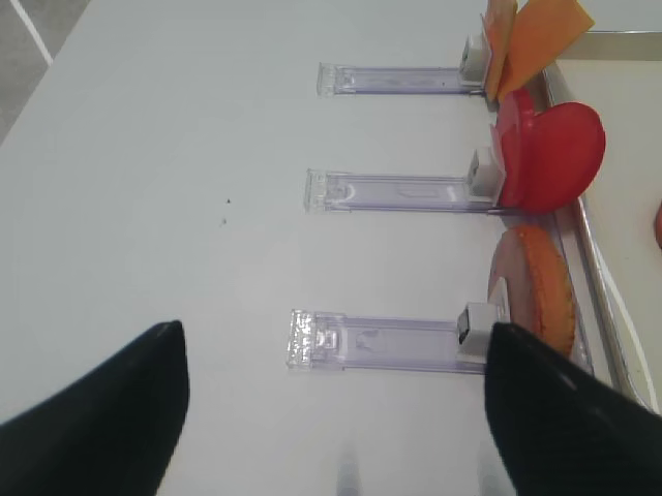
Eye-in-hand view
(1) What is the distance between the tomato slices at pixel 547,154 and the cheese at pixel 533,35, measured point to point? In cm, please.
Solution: 11.6
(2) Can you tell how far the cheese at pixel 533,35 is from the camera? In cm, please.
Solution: 41.0
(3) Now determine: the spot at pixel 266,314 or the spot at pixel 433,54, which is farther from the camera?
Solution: spot at pixel 433,54
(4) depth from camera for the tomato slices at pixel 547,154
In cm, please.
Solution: 35.7
